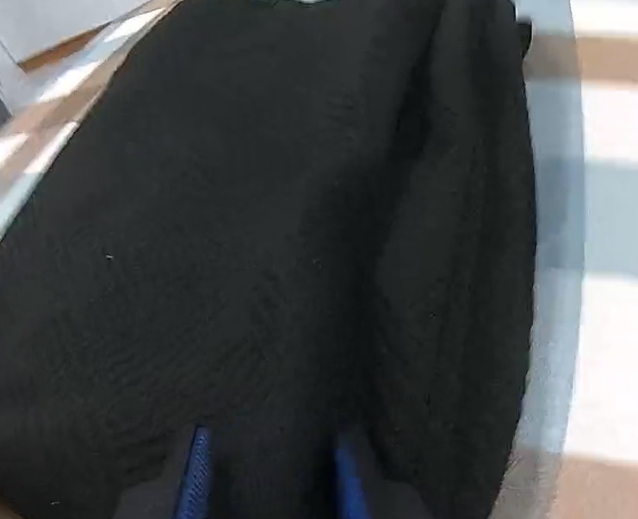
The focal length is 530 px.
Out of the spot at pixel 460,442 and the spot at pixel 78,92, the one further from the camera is the spot at pixel 78,92.
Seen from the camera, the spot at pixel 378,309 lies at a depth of 14 centimetres.
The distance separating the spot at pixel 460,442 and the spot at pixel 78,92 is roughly 46 centimetres.
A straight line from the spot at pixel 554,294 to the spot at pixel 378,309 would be 6 centimetres long.
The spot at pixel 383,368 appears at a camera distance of 13 centimetres.
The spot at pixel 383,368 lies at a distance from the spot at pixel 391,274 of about 3 centimetres.
